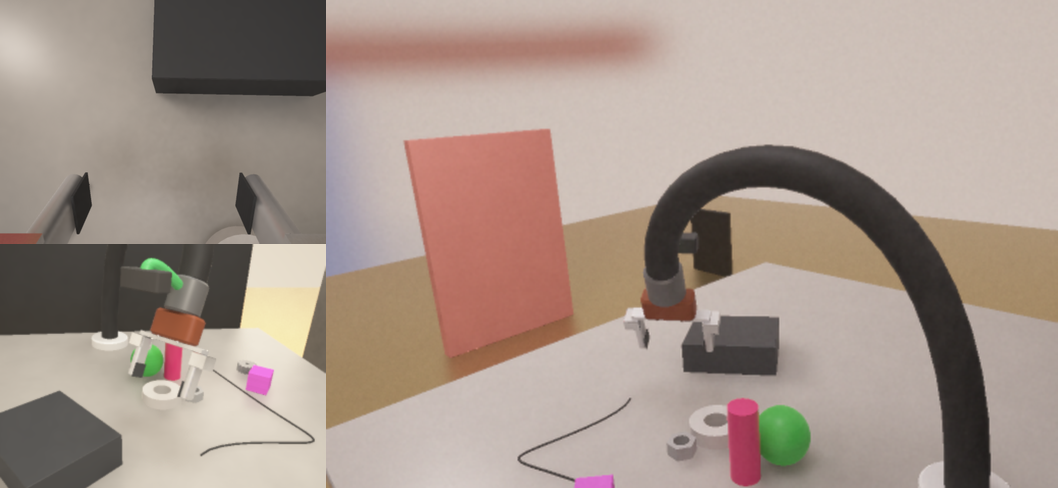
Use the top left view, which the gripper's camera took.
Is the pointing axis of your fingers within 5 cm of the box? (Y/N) N
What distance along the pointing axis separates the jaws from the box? 7.1 cm
